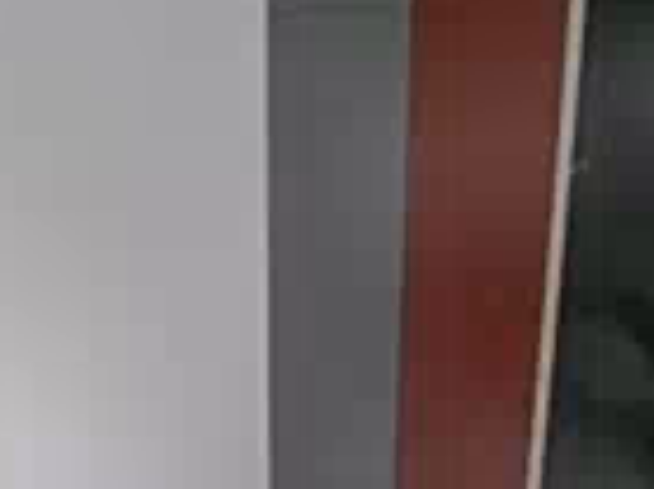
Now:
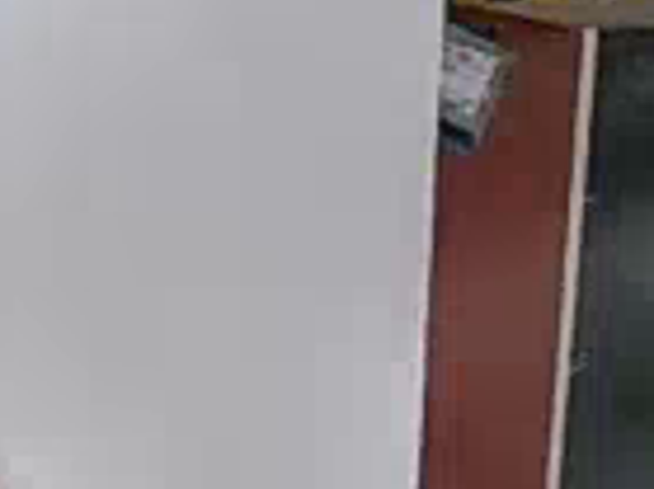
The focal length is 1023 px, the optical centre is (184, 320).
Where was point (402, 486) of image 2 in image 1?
[241, 110]
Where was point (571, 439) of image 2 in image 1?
[572, 243]
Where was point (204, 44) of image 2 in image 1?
out of view
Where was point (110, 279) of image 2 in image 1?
out of view
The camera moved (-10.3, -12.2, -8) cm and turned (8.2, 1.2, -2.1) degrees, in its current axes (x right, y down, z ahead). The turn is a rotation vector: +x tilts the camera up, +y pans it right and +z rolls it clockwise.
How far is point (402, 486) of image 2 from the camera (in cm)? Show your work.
Match in image 1: (241, 110)
Lens distortion: small
Corrected for the turn = (241, 110) rotated by (-8.2, -1.2, 2.1) degrees = (223, 261)
Parallax in y = 261 - 486 = -225 px
Pixels from centre = 261 - 320 = -59 px
Depth = (focal length * move down - pixels from centre * move ahead) / parallax = (1023 * (-12.2) - (-59) * (-8)) / (-225) = (-12480.6 - 472) / (-225) = -12952.6 / (-225) = 57.6 cm
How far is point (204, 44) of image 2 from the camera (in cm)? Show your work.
Match in image 1: out of view, so can't triangulate
Depth by eye: about 40.1 cm
